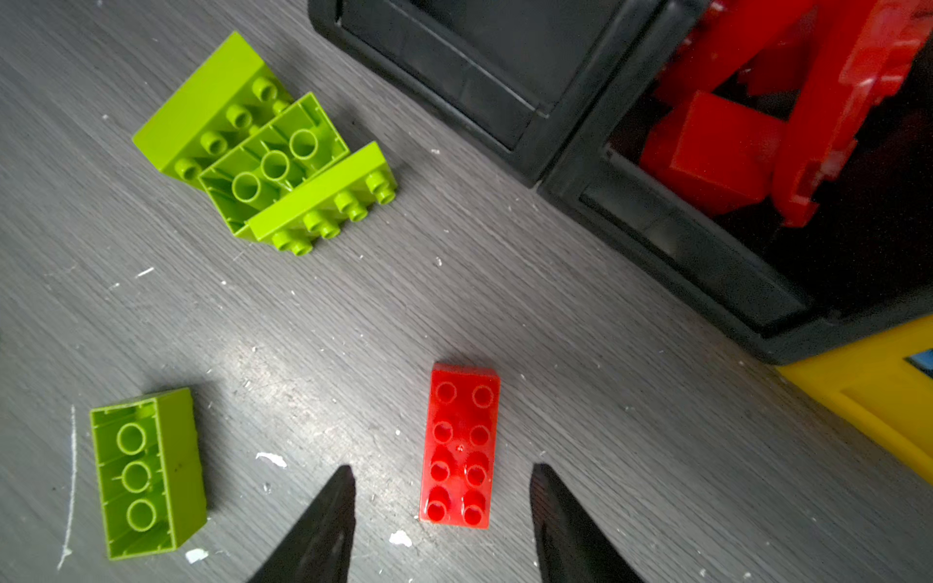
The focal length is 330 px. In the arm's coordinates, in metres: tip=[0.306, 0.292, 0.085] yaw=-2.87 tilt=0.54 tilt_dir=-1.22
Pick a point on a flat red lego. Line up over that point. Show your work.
Flat red lego: at (459, 444)
Going straight down, the gripper lands at: (459, 425)
Error right in the image ≈ 0.000 m
Error up in the image ≈ -0.008 m
Image right, in the arm's axes = (cos(yaw), sin(yaw)) = (cos(-2.87), sin(-2.87)) = (-0.963, -0.268)
Image up, in the arm's axes = (-sin(yaw), cos(yaw)) = (0.268, -0.963)
Move = error right × image right + error up × image up = 0.000 × (-0.963, -0.268) + (-0.008) × (0.268, -0.963) = (-0.002, 0.008) m
New position = tip + move = (0.306, 0.292) + (-0.002, 0.008) = (0.304, 0.300) m
Distance to move = √((-0.002)² + 0.008²) = 0.008 m
Lined up before the move (within 0.02 m)? 0.008 < 0.02, so yes
